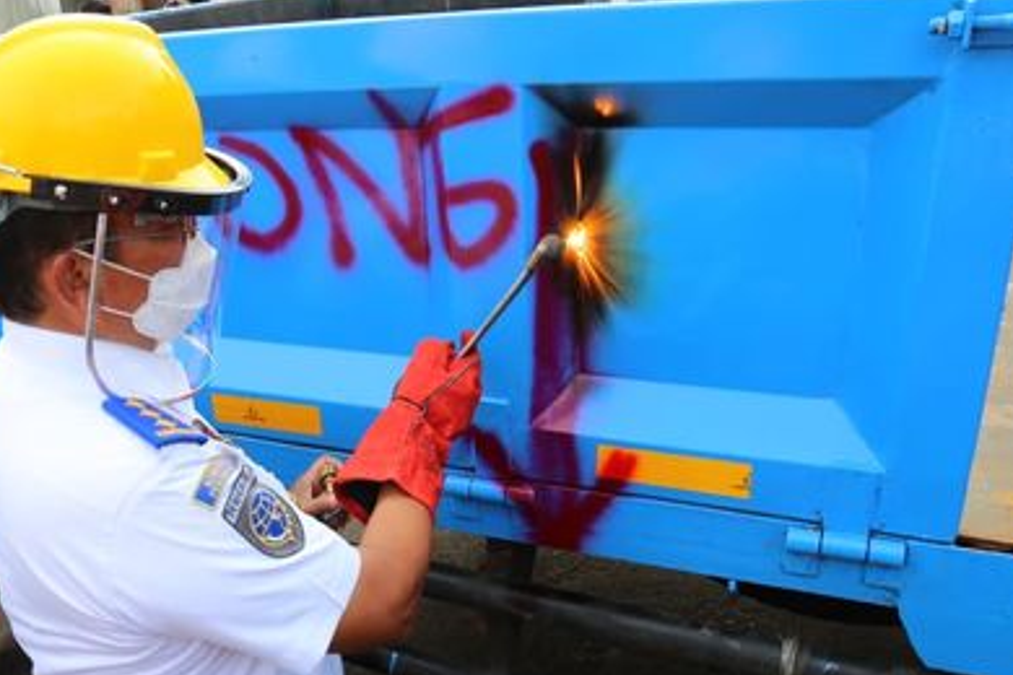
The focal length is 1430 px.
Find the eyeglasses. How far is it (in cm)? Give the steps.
Position in the image: (151, 229)
Edges: (76, 245), (196, 224)
Size in pixels = √((196 - 76)² + (245 - 224)²) = 122 px
True size ≈ 10.7 cm
Distance = focal length · true size / size in pixels = 1430 · 10.7 / 122 = 125.4 cm
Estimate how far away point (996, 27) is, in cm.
127.8
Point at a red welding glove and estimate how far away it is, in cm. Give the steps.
Position in the image: (414, 429)
Edges: (357, 517), (463, 336)
Size in pixels = √((463 - 357)² + (517 - 336)²) = 210 px
True size ≈ 21.8 cm
Distance = focal length · true size / size in pixels = 1430 · 21.8 / 210 = 148.4 cm
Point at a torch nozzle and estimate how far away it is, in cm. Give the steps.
Position in the image: (512, 292)
Edges: (458, 356), (557, 237)
Size in pixels = √((557 - 458)² + (356 - 237)²) = 155 px
True size ≈ 16.4 cm
Distance = focal length · true size / size in pixels = 1430 · 16.4 / 155 = 151.3 cm
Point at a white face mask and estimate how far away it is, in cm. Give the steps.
Position in the image: (172, 292)
Edges: (136, 331), (214, 250)
Size in pixels = √((214 - 136)² + (331 - 250)²) = 112 px
True size ≈ 10.1 cm
Distance = focal length · true size / size in pixels = 1430 · 10.1 / 112 = 129.0 cm
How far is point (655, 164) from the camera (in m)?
1.512
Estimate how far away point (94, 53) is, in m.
1.224
